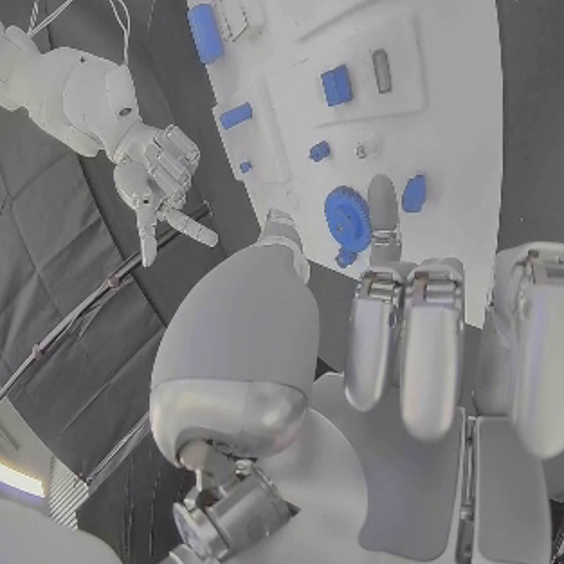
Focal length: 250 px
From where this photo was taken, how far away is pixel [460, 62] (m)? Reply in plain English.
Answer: Looks like 0.090m.
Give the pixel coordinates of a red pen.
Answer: The camera can't see the red pen from here.
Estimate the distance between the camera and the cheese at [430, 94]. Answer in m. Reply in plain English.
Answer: I can't tell, because I don't see any cheese.
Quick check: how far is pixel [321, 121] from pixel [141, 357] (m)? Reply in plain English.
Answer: That's roughly 1.216m.
